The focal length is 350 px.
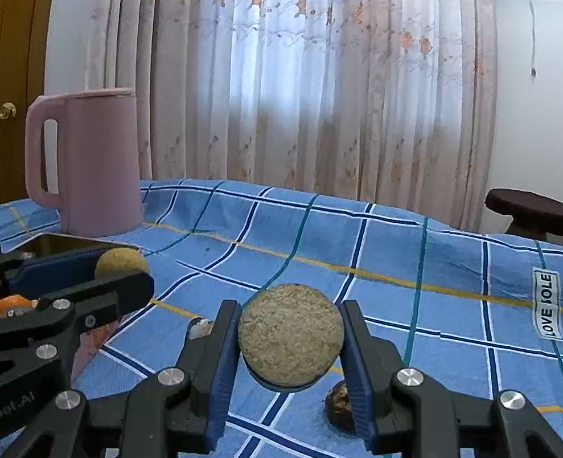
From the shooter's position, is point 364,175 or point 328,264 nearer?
point 328,264

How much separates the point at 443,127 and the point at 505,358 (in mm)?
1903

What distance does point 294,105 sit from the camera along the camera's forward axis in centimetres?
128.3

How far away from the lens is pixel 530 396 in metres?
0.194

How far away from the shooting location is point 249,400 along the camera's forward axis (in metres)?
0.212

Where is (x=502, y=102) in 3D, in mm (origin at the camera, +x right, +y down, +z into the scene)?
(1564, -886, 1991)

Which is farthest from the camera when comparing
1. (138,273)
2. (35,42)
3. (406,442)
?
(35,42)

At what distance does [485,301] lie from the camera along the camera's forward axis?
323 millimetres

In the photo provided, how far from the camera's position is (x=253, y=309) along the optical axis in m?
0.108

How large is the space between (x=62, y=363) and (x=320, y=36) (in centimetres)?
144.9

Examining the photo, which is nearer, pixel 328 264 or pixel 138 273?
pixel 138 273

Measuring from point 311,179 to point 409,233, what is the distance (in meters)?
1.076

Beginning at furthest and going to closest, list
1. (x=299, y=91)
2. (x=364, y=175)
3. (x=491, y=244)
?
(x=364, y=175) → (x=299, y=91) → (x=491, y=244)

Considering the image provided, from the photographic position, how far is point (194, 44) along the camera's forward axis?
1.031 m

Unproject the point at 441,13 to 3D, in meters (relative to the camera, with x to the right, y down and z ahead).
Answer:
(0.925, -1.243, 1.588)

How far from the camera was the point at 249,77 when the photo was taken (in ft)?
3.863

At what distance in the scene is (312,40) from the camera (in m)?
1.244

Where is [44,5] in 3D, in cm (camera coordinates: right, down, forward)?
(-78.5, -72.4, 77.3)

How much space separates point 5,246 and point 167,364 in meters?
0.349

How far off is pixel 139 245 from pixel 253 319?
0.380 meters

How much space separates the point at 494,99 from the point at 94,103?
2.456m

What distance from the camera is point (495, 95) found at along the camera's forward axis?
200.2 centimetres

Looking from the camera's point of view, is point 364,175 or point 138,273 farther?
point 364,175
